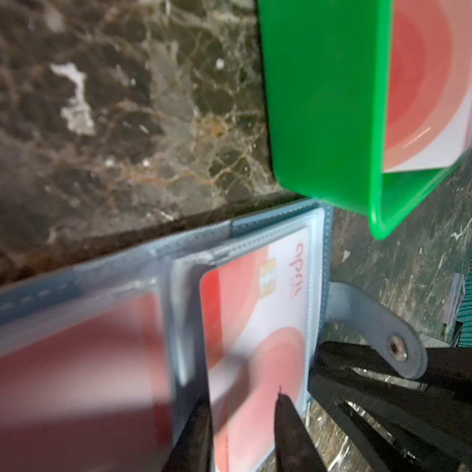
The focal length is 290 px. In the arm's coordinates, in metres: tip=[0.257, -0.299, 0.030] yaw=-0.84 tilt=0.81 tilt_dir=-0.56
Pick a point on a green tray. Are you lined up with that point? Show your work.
Green tray: pixel (325, 36)
Where the gripper would land if lowered vertically: (233, 404)
Offset right in the image ≈ 0.011 m
Offset up in the image ≈ 0.099 m
Image right, in the arm's axes = (cos(yaw), sin(yaw)) = (cos(-0.84), sin(-0.84)) = (0.667, -0.745)
Image up, in the arm's axes = (-sin(yaw), cos(yaw)) = (0.745, 0.667)
Move = offset right · image right + offset up · image up = 0.011 · (0.667, -0.745) + 0.099 · (0.745, 0.667) = (0.081, 0.058) m
Target = tip + move = (0.257, -0.299) + (0.081, 0.058) = (0.338, -0.241) m
Length of the move = √(0.081² + 0.058²) = 0.100 m
Lined up (within 0.02 m)? 0.100 ≥ 0.02, so no
